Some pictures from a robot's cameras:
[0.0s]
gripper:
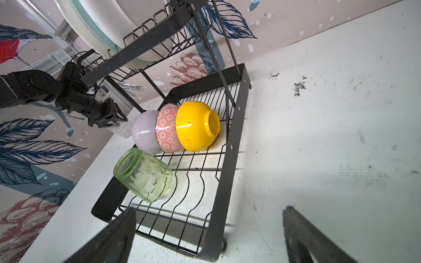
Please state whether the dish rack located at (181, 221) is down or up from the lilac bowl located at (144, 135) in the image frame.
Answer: down
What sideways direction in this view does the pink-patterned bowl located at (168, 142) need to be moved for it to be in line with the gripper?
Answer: right
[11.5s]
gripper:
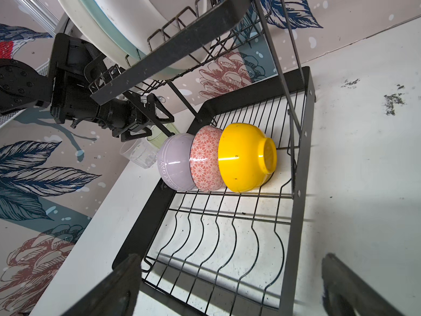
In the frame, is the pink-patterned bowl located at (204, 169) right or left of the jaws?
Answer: left
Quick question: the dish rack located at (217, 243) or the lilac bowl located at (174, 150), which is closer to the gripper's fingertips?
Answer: dish rack
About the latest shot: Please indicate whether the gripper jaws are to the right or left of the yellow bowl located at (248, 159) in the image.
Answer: left
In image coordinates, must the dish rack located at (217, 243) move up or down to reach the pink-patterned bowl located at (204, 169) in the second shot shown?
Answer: up
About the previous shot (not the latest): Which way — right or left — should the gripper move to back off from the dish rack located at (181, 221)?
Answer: right
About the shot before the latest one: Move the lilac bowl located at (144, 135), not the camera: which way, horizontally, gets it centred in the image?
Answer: right
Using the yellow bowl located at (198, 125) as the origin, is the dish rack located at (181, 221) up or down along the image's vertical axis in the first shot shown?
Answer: down
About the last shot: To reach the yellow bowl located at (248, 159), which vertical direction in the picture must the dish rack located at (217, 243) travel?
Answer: up
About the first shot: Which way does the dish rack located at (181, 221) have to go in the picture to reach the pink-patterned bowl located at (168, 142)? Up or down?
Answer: up
